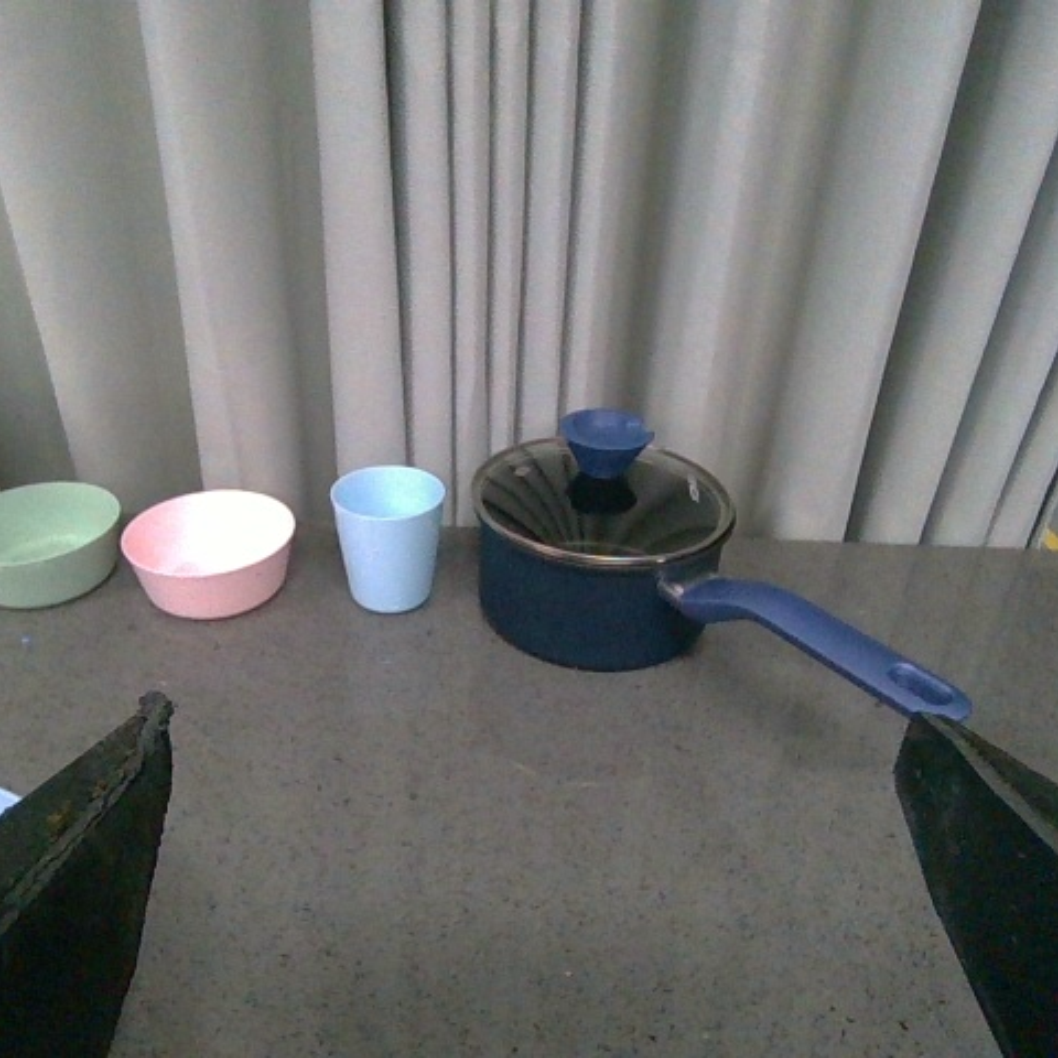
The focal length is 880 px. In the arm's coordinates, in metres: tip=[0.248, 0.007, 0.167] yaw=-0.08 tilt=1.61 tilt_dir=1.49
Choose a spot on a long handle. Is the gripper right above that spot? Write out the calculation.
Long handle: at (827, 644)
Spot straight below the gripper: below the image
Offset right in the image ~ 0.161 m
Offset up in the image ~ 0.264 m
Image right, in the arm's axes = (cos(yaw), sin(yaw)) = (cos(-0.08), sin(-0.08)) = (0.997, -0.080)
Image up, in the arm's axes = (-sin(yaw), cos(yaw)) = (0.080, 0.997)
Move = offset right * image right + offset up * image up = 0.161 * (0.997, -0.080) + 0.264 * (0.080, 0.997) = (0.182, 0.250) m
Target = tip + move = (0.248, 0.007) + (0.182, 0.250) = (0.430, 0.257) m
Length of the move = sqrt(0.182**2 + 0.250**2) = 0.309 m
Lined up (within 0.02 m)? 0.309 >= 0.02, so no
